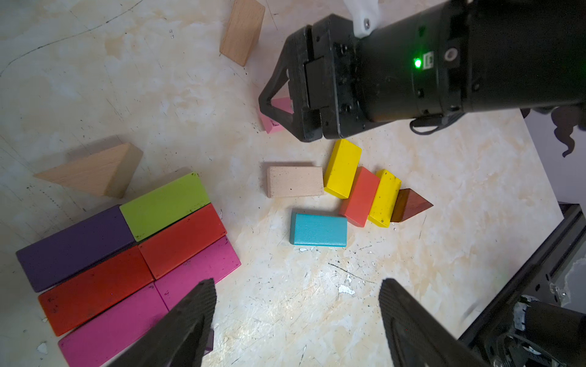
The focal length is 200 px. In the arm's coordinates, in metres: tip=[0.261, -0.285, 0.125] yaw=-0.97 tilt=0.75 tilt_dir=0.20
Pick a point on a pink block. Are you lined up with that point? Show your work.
Pink block: at (216, 261)
Spot straight below the gripper: (254, 256)
Error right in the image ~ -0.034 m
Error up in the image ~ -0.001 m
Image right, in the arm's axes = (cos(yaw), sin(yaw)) = (cos(-0.97), sin(-0.97)) = (0.565, -0.825)
Image up, in the arm's axes = (-sin(yaw), cos(yaw)) = (0.825, 0.565)
Move = error right * image right + error up * image up = -0.034 * (0.565, -0.825) + (-0.001) * (0.825, 0.565) = (-0.020, 0.027) m
Goal = tip + move = (0.261, -0.285) + (-0.020, 0.027) = (0.241, -0.258) m
Length of the move = sqrt((-0.020)**2 + 0.027**2) = 0.034 m
Lined up (within 0.02 m)? 0.034 >= 0.02, so no
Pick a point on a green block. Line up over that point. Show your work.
Green block: at (169, 203)
Spot straight below the gripper: (254, 256)
Error right in the image ~ -0.074 m
Error up in the image ~ 0.044 m
Image right, in the arm's axes = (cos(yaw), sin(yaw)) = (cos(-0.97), sin(-0.97)) = (0.565, -0.825)
Image up, in the arm's axes = (-sin(yaw), cos(yaw)) = (0.825, 0.565)
Move = error right * image right + error up * image up = -0.074 * (0.565, -0.825) + 0.044 * (0.825, 0.565) = (-0.006, 0.086) m
Goal = tip + move = (0.261, -0.285) + (-0.006, 0.086) = (0.255, -0.199) m
Length of the move = sqrt((-0.006)**2 + 0.086**2) = 0.086 m
Lined up before moving (within 0.02 m)? 0.086 >= 0.02, so no
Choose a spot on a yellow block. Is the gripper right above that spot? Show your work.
Yellow block: at (338, 179)
Spot straight below the gripper: (254, 256)
Error right in the image ~ 0.089 m
Error up in the image ~ 0.075 m
Image right, in the arm's axes = (cos(yaw), sin(yaw)) = (cos(-0.97), sin(-0.97)) = (0.565, -0.825)
Image up, in the arm's axes = (-sin(yaw), cos(yaw)) = (0.825, 0.565)
Move = error right * image right + error up * image up = 0.089 * (0.565, -0.825) + 0.075 * (0.825, 0.565) = (0.112, -0.031) m
Goal = tip + move = (0.261, -0.285) + (0.112, -0.031) = (0.373, -0.316) m
Length of the move = sqrt(0.112**2 + (-0.031)**2) = 0.116 m
Lined up (within 0.02 m)? 0.116 >= 0.02, so no
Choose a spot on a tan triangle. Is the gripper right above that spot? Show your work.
Tan triangle: at (100, 173)
Spot straight below the gripper: (254, 256)
Error right in the image ~ -0.116 m
Error up in the image ~ 0.061 m
Image right, in the arm's axes = (cos(yaw), sin(yaw)) = (cos(-0.97), sin(-0.97)) = (0.565, -0.825)
Image up, in the arm's axes = (-sin(yaw), cos(yaw)) = (0.825, 0.565)
Move = error right * image right + error up * image up = -0.116 * (0.565, -0.825) + 0.061 * (0.825, 0.565) = (-0.015, 0.130) m
Goal = tip + move = (0.261, -0.285) + (-0.015, 0.130) = (0.246, -0.155) m
Length of the move = sqrt((-0.015)**2 + 0.130**2) = 0.131 m
Lined up (within 0.02 m)? 0.131 >= 0.02, so no
